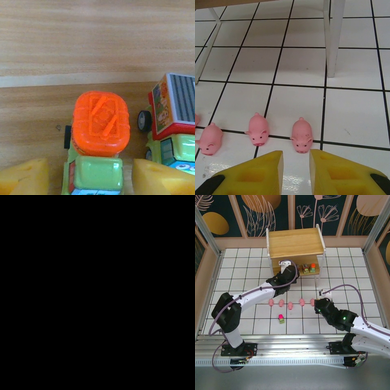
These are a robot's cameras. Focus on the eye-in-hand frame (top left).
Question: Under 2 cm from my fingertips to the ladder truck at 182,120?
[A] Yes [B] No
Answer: B

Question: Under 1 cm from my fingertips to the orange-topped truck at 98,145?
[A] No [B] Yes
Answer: A

